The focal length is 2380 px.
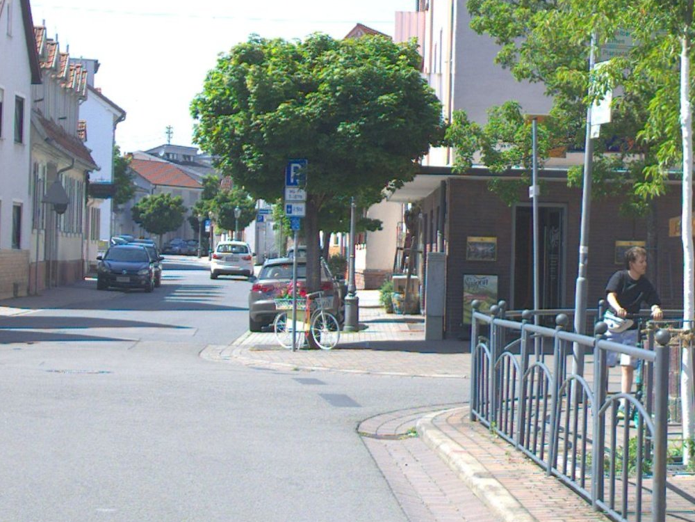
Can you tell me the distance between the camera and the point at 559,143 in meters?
33.6

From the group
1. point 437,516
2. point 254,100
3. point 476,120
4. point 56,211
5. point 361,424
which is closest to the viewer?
point 437,516

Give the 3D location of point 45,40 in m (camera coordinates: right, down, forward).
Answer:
(-8.12, -5.90, 64.02)

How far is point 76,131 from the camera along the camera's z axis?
70.6 meters

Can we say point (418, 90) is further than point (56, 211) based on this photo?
No

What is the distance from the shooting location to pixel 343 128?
3743 centimetres

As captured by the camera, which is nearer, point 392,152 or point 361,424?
point 361,424

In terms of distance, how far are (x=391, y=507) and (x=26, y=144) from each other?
4851cm

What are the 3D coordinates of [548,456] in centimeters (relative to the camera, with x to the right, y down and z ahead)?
(140, 134, 1653)

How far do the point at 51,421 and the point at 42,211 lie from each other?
44.9 meters

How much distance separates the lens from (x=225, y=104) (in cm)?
3862

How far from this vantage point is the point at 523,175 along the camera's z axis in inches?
1566

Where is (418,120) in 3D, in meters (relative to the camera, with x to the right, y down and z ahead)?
(1.10, -2.17, 37.13)

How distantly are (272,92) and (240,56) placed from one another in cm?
135

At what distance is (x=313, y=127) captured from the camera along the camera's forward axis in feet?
122

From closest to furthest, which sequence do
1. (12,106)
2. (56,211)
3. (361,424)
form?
(361,424), (12,106), (56,211)

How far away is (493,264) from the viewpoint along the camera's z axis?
40.5 m

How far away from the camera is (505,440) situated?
1809 cm

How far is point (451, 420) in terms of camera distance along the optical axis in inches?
832

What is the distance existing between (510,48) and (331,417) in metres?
19.5

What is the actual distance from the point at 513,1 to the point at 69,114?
4131 cm

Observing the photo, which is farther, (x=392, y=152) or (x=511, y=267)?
(x=511, y=267)

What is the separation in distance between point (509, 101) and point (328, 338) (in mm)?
5253
